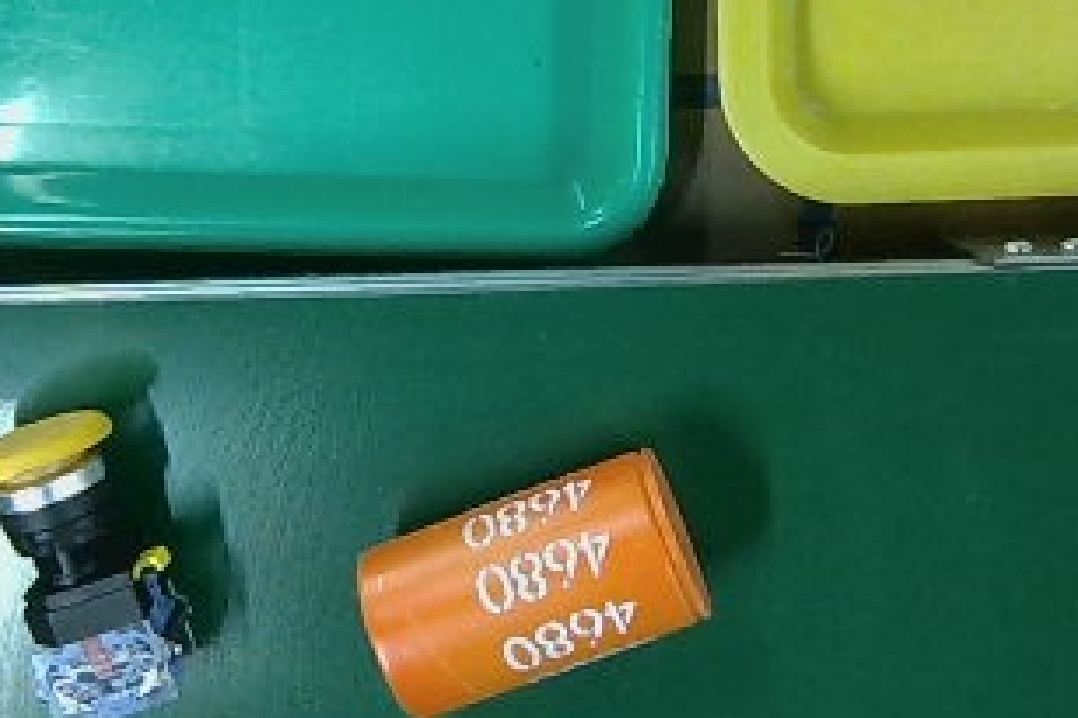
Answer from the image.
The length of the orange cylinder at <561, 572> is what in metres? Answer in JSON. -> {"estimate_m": 0.083}
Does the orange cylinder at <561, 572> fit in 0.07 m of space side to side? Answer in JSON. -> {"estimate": true}
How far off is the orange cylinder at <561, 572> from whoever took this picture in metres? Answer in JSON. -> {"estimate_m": 0.406}
